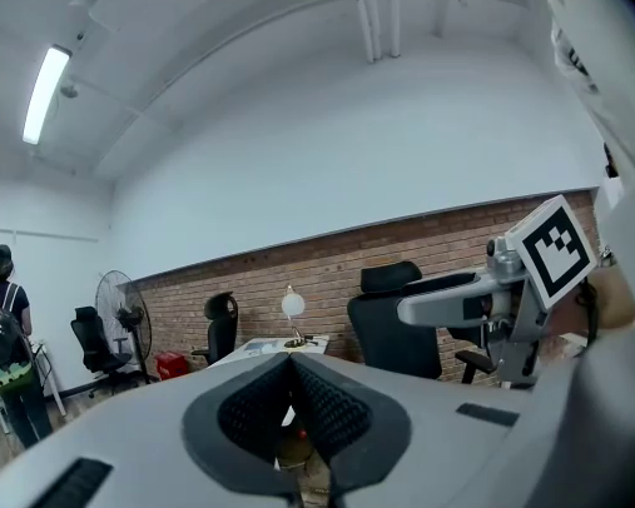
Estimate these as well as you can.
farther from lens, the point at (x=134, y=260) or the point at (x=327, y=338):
point at (x=134, y=260)
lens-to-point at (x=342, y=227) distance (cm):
118
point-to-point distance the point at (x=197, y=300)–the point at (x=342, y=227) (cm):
150
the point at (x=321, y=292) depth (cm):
132
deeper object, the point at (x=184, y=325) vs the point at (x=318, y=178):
point at (x=184, y=325)
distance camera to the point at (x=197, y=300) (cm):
157
